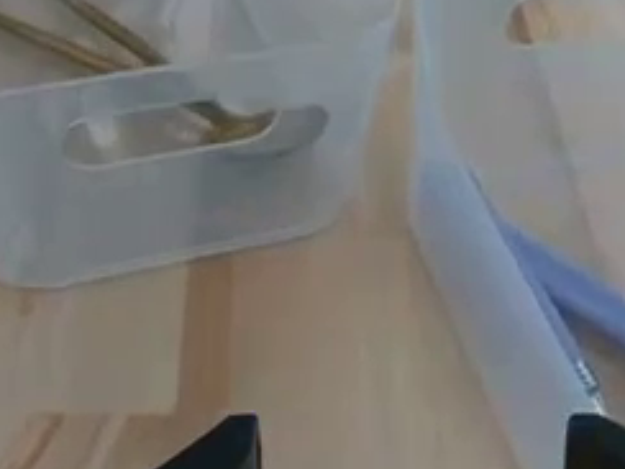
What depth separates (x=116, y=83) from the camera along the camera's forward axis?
0.21 m

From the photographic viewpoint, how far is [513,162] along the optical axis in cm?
31.4

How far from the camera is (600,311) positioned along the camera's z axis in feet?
0.82

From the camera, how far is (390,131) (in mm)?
322

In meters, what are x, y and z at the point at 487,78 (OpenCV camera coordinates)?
(0.073, -0.064, 0.348)

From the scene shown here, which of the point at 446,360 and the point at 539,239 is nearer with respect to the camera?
the point at 446,360

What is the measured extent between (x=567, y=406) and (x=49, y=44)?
0.792ft

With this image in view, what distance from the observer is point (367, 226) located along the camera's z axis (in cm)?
28.8

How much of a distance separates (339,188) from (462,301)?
56 millimetres

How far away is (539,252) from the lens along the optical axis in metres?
0.27

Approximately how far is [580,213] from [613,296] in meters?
0.05

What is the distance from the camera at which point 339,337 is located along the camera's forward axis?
0.843 ft

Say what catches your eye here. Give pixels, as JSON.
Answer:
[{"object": "clear container", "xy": [137, 221]}]

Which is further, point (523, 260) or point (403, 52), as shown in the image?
point (403, 52)

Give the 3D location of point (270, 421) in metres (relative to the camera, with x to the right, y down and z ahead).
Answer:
(-0.012, 0.053, 0.235)

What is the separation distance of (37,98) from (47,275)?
69 mm

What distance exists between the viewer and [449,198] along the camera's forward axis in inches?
10.52

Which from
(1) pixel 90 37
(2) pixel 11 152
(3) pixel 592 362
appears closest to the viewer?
(2) pixel 11 152
